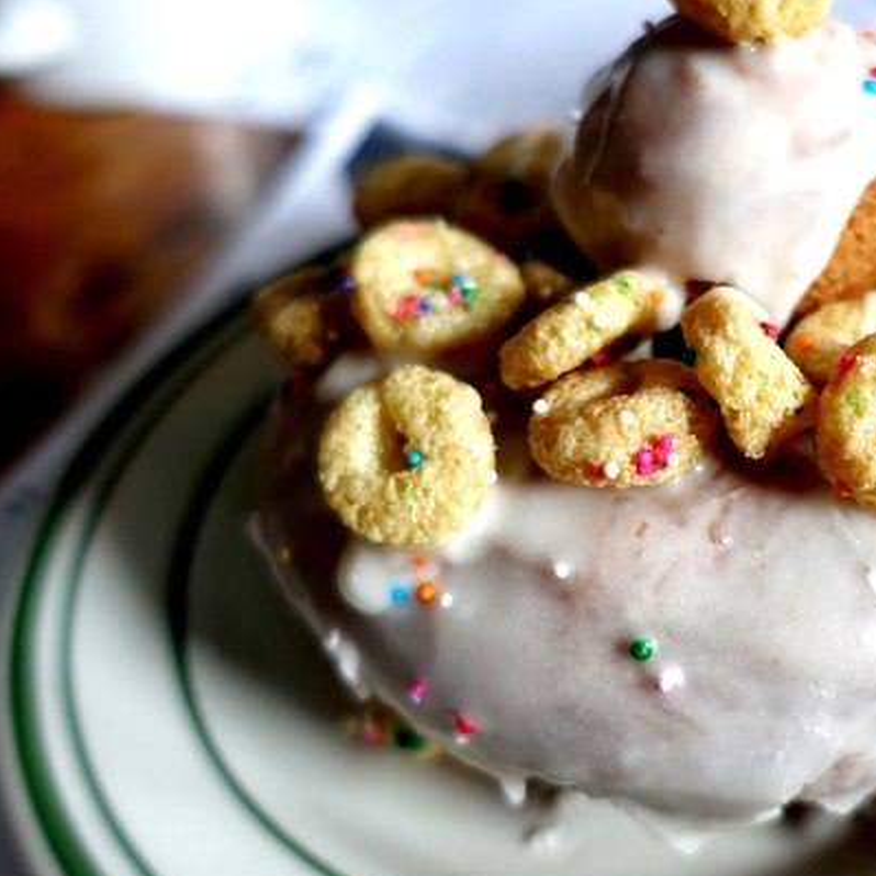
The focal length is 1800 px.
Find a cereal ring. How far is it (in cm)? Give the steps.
Pixel: (622, 424)
Edge pixels: (530, 438), (714, 413)
Apparent size = √((714 - 530)² + (438 - 413)²) = 186 px
Physical size ≈ 1.8 cm
Distance = focal length · physical size / apparent size = 1800 · 1.8 / 186 = 17.4 cm
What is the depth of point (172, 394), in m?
0.233
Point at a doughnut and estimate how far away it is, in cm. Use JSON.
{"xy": [690, 523], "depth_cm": 17.7}
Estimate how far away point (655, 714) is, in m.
0.176
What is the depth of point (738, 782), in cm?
17.9
